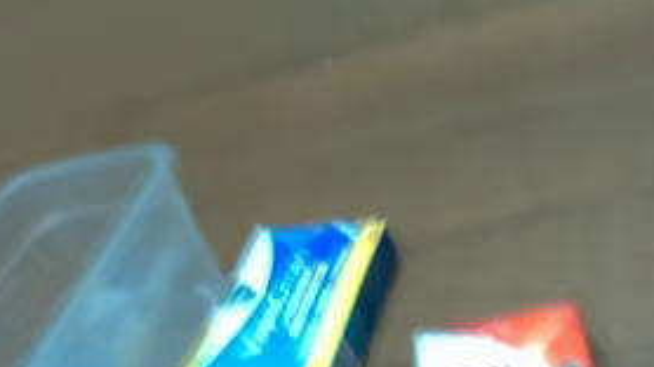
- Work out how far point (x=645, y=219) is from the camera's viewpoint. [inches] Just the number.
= 14.9
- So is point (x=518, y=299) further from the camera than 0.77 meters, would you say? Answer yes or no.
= no
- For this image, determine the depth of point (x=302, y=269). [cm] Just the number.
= 39.4
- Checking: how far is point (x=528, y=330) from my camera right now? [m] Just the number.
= 0.314
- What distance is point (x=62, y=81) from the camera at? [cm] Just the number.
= 76.9
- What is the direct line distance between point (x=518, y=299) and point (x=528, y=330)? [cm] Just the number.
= 5.7
